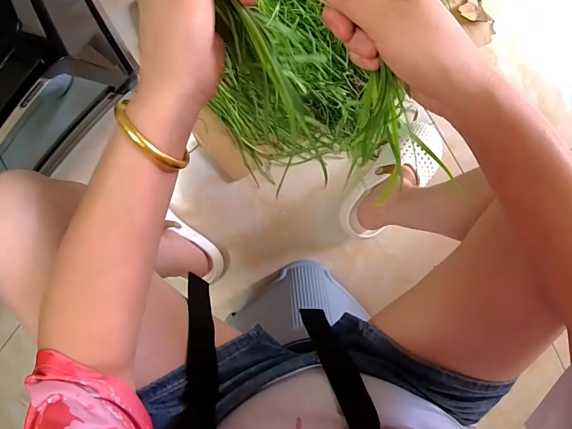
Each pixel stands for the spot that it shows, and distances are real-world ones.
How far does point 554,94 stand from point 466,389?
69.2 centimetres

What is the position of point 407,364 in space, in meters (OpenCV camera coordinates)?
(0.122, 0.160, 0.373)

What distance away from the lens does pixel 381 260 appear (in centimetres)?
74.8

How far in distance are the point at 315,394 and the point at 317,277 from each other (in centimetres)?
37.2

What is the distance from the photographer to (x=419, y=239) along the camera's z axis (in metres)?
0.750

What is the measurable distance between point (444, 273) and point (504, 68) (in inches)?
21.55

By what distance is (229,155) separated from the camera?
0.695m

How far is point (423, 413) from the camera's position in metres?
0.332

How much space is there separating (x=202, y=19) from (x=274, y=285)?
578 millimetres

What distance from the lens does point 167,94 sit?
215 mm

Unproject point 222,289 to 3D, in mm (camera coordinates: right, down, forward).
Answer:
(-130, 147, 757)

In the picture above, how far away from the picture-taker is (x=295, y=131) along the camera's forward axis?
684 millimetres

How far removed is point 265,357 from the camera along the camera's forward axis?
413mm

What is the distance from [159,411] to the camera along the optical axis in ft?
1.061

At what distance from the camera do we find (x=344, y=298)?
0.678 meters

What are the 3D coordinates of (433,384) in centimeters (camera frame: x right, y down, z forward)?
(14.5, 17.8, 35.4)
